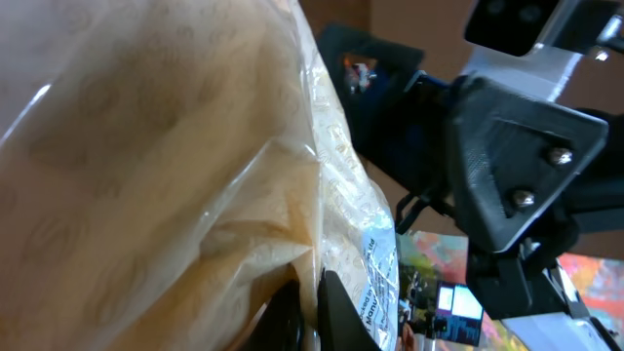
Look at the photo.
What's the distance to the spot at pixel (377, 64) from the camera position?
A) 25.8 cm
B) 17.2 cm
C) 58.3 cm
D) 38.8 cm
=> B) 17.2 cm
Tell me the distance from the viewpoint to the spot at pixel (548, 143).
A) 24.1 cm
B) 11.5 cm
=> B) 11.5 cm
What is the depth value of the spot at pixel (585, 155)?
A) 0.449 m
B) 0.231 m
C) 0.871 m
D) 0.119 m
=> D) 0.119 m
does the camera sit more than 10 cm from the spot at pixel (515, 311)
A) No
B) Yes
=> B) Yes
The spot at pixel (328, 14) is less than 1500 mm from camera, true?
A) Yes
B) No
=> A) Yes
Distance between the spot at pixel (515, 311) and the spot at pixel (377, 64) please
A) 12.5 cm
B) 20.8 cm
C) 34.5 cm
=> B) 20.8 cm
